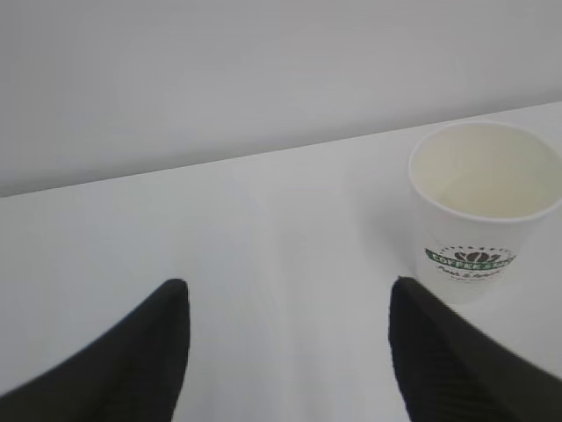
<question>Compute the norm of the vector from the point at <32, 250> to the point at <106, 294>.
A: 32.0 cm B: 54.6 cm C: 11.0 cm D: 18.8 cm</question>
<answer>C</answer>
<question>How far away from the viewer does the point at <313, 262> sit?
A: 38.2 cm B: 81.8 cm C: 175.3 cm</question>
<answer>A</answer>
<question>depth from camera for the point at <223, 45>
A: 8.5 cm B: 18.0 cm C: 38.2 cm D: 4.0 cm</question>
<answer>C</answer>
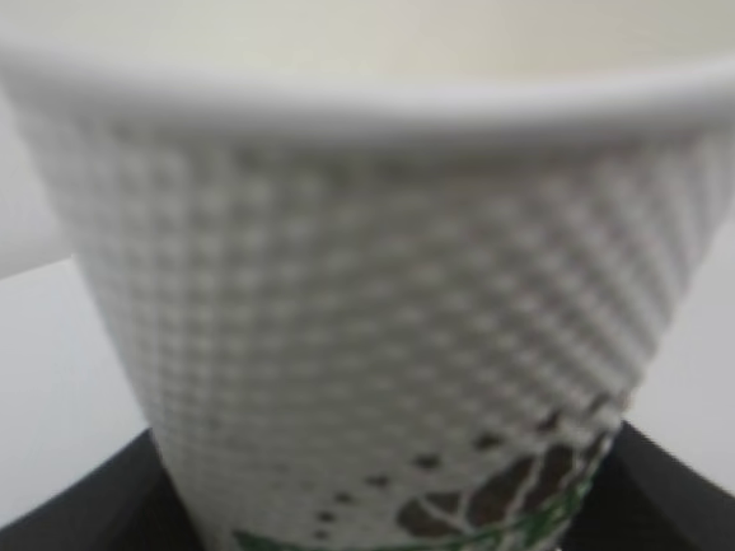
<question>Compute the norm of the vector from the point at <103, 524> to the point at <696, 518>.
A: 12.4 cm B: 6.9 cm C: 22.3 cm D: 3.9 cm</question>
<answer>B</answer>
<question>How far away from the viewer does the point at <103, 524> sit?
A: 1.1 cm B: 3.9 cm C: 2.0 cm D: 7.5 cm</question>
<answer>D</answer>
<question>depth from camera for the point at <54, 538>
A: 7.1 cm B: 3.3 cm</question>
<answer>A</answer>
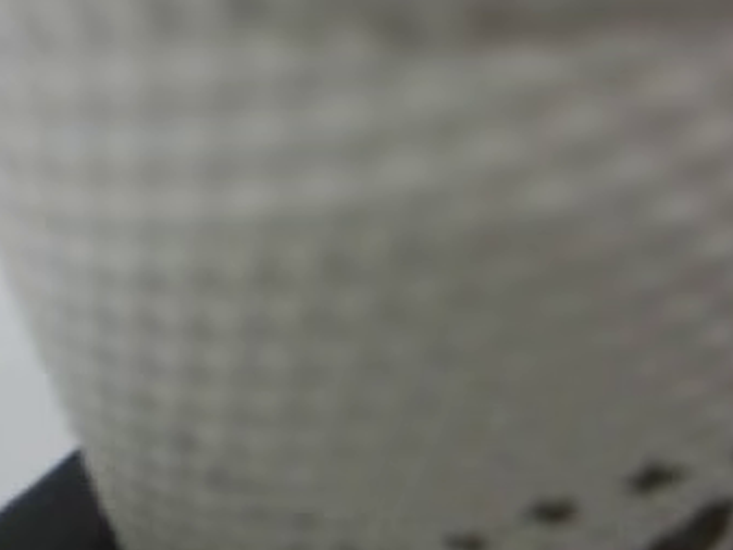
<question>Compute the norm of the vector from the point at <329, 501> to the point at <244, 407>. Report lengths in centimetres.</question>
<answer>0.8 cm</answer>
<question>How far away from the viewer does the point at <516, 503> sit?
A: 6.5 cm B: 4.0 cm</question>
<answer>A</answer>
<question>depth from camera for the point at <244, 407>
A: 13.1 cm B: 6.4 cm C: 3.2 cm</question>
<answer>B</answer>
